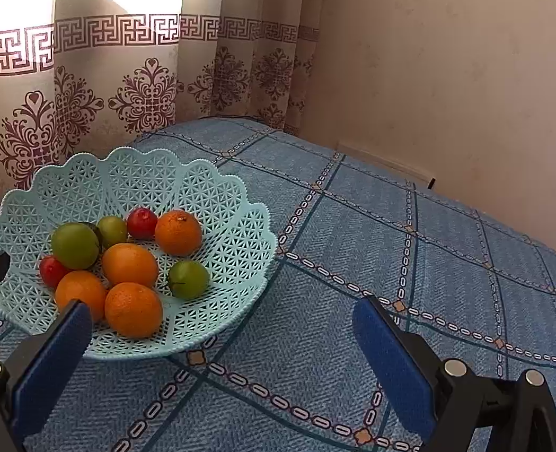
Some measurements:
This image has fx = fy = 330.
1. Estimate the distance that separates the pale blue lattice basket seen at (226, 197) and the patterned curtain seen at (14, 112). No need to be exact. Answer in a sentence.
It's about 247 millimeters.
2. How long would a straight line from the spot at pixel (78, 215) to the spot at pixel (27, 237) be? No need to be exact. Tell me briefly.
Around 58 millimeters.
3. is the camera less than 530 millimeters away from the patterned curtain seen at (14, 112)
Yes.
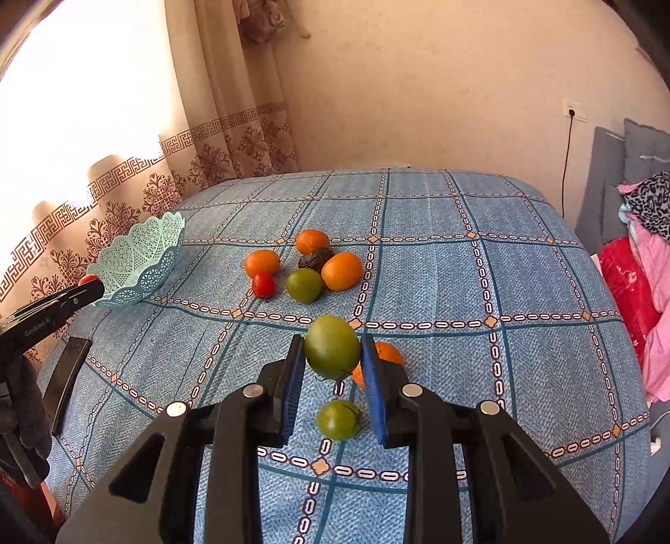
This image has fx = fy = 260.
4. Estimate the distance that separates the blue checked bedspread seen at (460, 293) and the green tomato seen at (332, 346). No need to be exact. Answer in a sentence.
It's about 177 millimeters.
5. How long would a straight line from the spot at pixel (475, 476) to the spot at pixel (153, 379) be? No need to be exact. Tell me briefly.
Around 285 millimeters.
6. is the camera less than 400 millimeters away from the blue checked bedspread seen at (460, 293)
Yes.
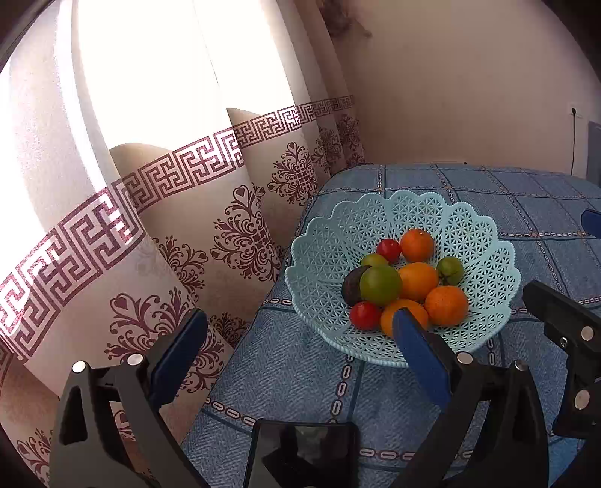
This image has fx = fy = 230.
7. Estimate the distance that separates the patterned curtain seen at (188, 225) and the pale blue lattice basket seen at (327, 240). No need to be exact. Answer in a sentence.
It's about 176 millimeters.
8. How long would a straight line from the spot at pixel (148, 225) to the spot at pixel (255, 112) be? No need to be exact. Tell me briefly.
Around 287 millimeters.
9. is the camera less than 100 millimeters away from the patterned curtain seen at (188, 225)
No.
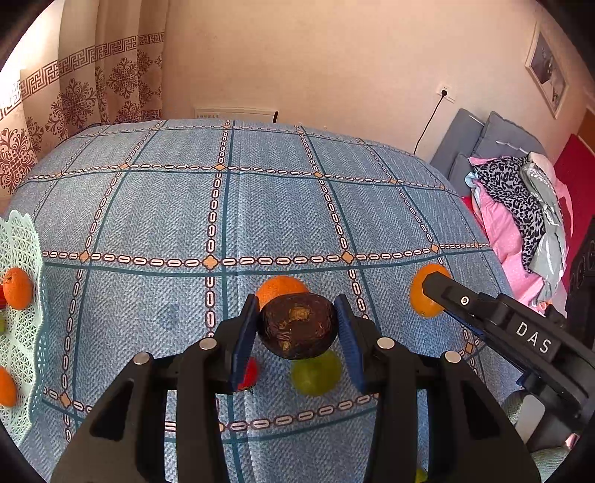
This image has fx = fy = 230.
10. Estimate the distance that separates the blue checked cloth seen at (260, 208) and the green fruit seen at (316, 373). No need to be exact. Answer in a sentence.
It's about 164 millimeters.
11. How long would a straight line from the spot at pixel (113, 165) to the dark brown fruit seen at (298, 325) be? No need to be exact. Tell me briefly.
Around 297 millimeters.
12. is the camera less than 200 millimeters away from the green fruit seen at (316, 373)
Yes.
